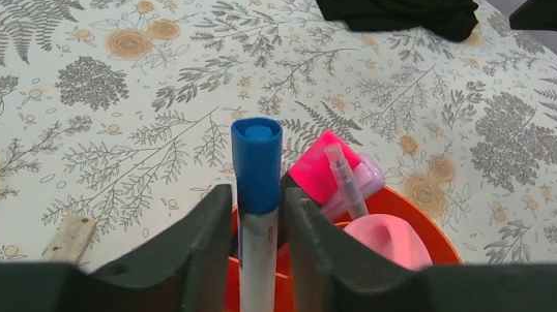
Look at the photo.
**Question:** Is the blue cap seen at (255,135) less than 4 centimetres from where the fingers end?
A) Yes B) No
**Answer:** A

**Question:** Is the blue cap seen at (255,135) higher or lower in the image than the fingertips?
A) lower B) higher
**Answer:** B

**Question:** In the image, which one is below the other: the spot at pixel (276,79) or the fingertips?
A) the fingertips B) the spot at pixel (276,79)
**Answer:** A

